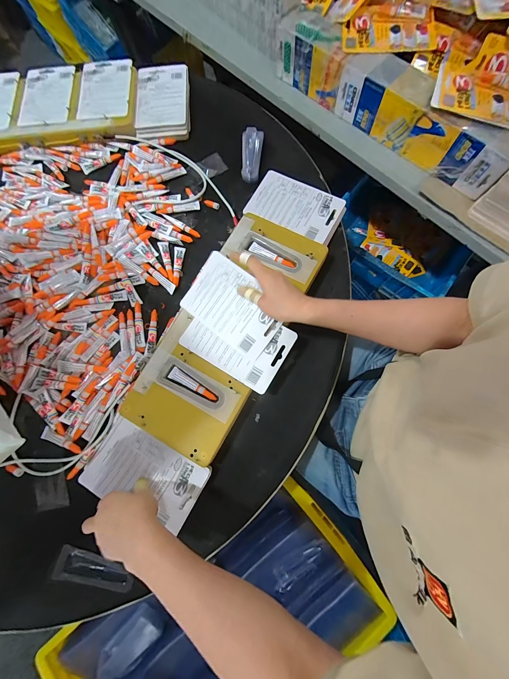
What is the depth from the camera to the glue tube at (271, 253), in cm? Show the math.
Edge pixels: (250, 244), (294, 269)
Physical size across the view ≈ 9.2 cm
Apparent size = √((294 - 250)² + (269 - 244)²) = 51 px
Focal length ≈ 260 px
Depth = focal length · physical size / apparent size = 260 · 9.2 / 51 = 46.9 cm
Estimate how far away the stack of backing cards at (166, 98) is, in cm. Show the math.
Edge pixels: (162, 65), (162, 138)
Physical size across the view ≈ 16.6 cm
Apparent size = 138 - 65 = 73 px
Depth = focal length · physical size / apparent size = 260 · 16.6 / 73 = 59.1 cm
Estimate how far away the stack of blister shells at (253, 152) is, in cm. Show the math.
Edge pixels: (254, 127), (247, 183)
Physical size across the view ≈ 11.8 cm
Apparent size = √((254 - 247)² + (183 - 127)²) = 56 px
Depth = focal length · physical size / apparent size = 260 · 11.8 / 56 = 54.8 cm
